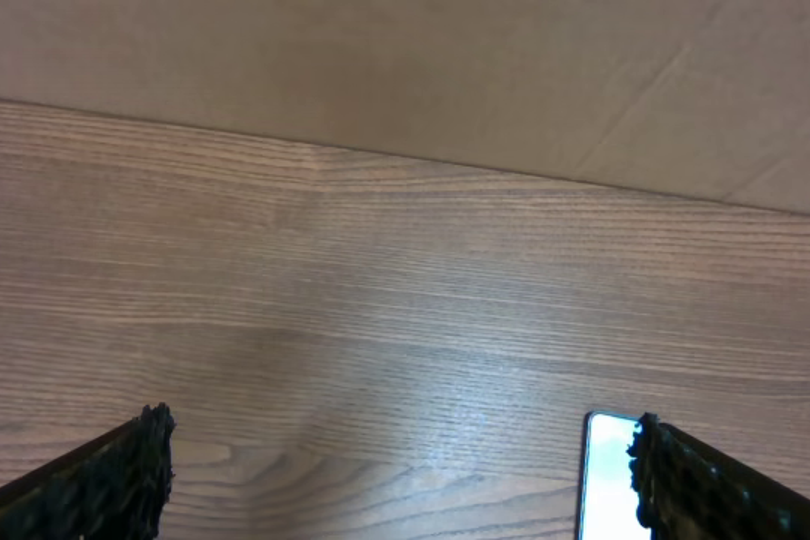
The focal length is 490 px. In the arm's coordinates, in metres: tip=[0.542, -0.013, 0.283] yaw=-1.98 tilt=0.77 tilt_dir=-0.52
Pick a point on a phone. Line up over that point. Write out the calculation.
Phone: at (608, 503)
Going straight down, the gripper lands at: (362, 431)
Error right in the picture ≈ 0.184 m
Error up in the picture ≈ -0.049 m
Picture right, in the arm's axes = (cos(yaw), sin(yaw)) = (cos(-1.98), sin(-1.98)) = (-0.398, -0.917)
Picture up, in the arm's axes = (-sin(yaw), cos(yaw)) = (0.917, -0.398)
Move = error right * picture right + error up * picture up = 0.184 * (-0.398, -0.917) + (-0.049) * (0.917, -0.398) = (-0.118, -0.149) m
Goal = tip + move = (0.542, -0.013) + (-0.118, -0.149) = (0.424, -0.162) m
Length of the move = sqrt((-0.118)^2 + (-0.149)^2) = 0.190 m
Lined up already (within 0.02 m)? 0.190 >= 0.02, so no
